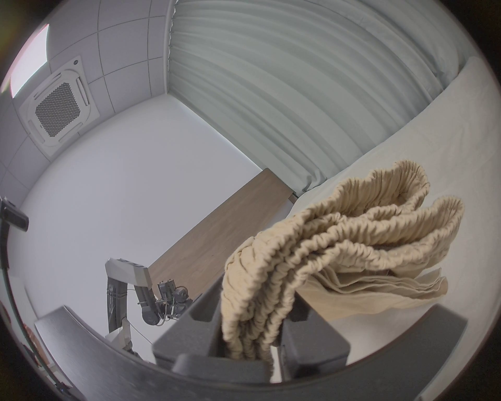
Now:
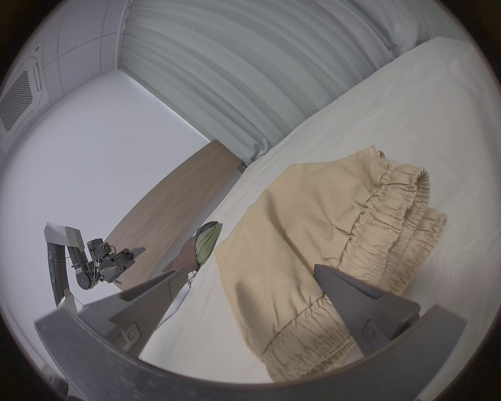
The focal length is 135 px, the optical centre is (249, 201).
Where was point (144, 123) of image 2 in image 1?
[198, 150]
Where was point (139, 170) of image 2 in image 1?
[194, 196]
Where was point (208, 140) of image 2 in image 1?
[260, 169]
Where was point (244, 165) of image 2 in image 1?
[295, 195]
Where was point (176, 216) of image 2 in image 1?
[229, 245]
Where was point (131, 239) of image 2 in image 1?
[184, 262]
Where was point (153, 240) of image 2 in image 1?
[205, 265]
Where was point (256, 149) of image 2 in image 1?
[308, 180]
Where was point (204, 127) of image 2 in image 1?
[256, 156]
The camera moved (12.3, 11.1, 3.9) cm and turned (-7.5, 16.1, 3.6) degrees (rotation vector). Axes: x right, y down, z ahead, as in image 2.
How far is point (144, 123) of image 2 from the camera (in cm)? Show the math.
In image 1: (198, 150)
Lens distortion: too large to triangulate
Depth ≈ 102.5 cm
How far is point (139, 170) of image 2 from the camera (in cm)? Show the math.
In image 1: (194, 196)
Lens distortion: too large to triangulate
Depth ≈ 91.7 cm
